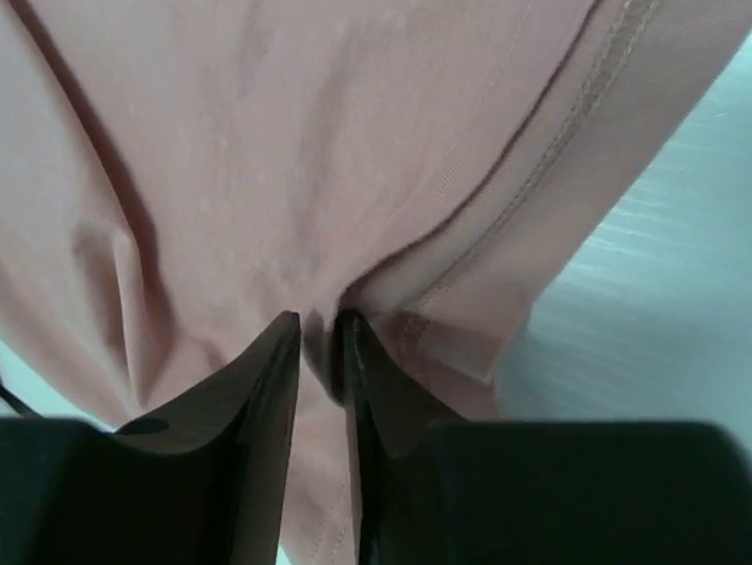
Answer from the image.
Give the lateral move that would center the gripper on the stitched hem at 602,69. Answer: right: 59 mm
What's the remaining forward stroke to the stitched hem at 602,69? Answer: 22 mm
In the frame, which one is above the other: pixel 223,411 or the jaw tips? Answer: the jaw tips
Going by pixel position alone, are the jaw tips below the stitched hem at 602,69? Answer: yes
